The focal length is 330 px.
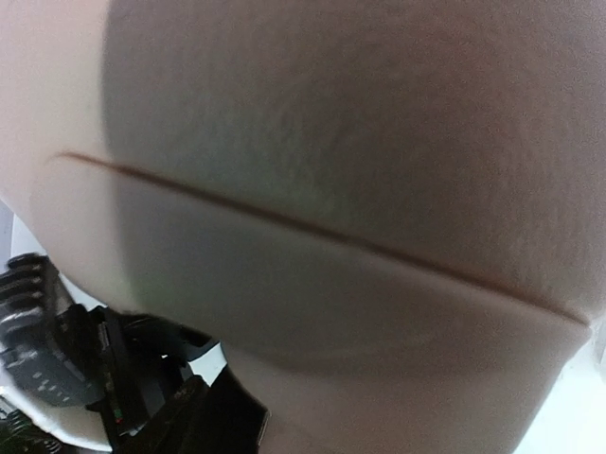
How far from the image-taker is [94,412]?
11.8 centimetres

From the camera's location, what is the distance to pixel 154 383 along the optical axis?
0.138 m

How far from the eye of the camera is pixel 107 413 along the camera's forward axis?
0.384 feet

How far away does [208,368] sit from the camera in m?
0.250

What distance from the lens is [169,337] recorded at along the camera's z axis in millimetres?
160
